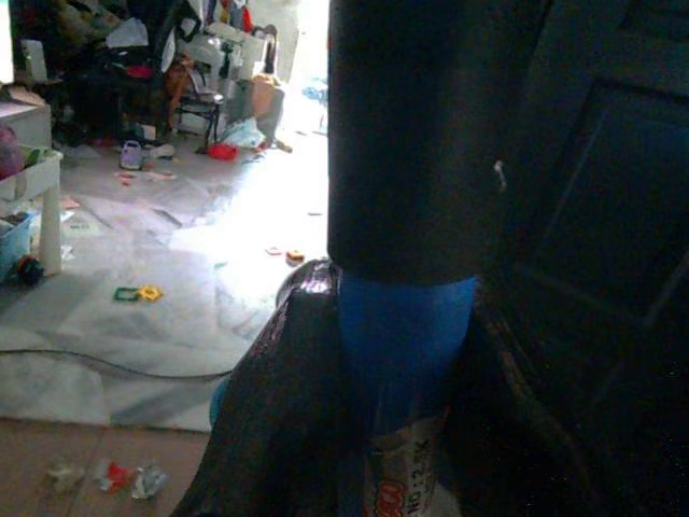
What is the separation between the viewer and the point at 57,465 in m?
0.855

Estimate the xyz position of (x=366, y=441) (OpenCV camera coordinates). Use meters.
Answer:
(0.003, 0.030, 0.070)

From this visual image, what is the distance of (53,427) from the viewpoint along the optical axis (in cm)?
91.6

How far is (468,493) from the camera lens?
0.066 meters

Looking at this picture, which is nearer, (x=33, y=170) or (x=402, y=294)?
(x=402, y=294)

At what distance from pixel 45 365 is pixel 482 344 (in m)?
1.246

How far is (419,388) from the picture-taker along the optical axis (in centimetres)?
6.7

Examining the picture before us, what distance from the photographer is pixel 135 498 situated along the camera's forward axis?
83.3 centimetres

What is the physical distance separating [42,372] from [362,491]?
120.9cm

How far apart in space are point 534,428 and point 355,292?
2.9cm

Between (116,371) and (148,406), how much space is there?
0.144 m

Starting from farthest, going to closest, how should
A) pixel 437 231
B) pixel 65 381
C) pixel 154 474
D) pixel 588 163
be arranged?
pixel 65 381
pixel 154 474
pixel 588 163
pixel 437 231

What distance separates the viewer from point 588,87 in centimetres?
69.4

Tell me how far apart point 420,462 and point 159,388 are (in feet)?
3.733

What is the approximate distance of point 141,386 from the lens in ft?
3.485

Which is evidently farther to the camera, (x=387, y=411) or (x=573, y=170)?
(x=573, y=170)

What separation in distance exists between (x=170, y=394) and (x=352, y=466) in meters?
1.118

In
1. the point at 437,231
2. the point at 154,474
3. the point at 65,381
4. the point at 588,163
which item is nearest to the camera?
the point at 437,231

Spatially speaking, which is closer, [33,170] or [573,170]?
[573,170]

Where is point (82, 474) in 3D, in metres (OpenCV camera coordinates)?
(-0.509, 0.425, 0.850)

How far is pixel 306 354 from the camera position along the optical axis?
2.36 inches

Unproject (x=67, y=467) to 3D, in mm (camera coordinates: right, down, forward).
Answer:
(-540, 414, 854)

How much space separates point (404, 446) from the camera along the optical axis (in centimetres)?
7.1
